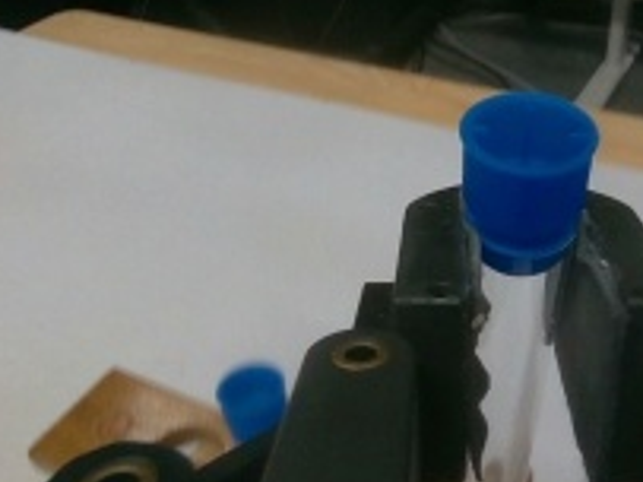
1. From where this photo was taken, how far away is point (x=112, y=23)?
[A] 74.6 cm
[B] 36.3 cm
A
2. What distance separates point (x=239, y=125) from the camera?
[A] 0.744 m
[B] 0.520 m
B
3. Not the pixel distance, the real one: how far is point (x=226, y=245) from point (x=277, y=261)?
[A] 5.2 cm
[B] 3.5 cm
B
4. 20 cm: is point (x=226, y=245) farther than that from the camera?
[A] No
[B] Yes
B
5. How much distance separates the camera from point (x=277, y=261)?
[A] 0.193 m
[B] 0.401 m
B
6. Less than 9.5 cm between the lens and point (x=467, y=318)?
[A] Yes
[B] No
A
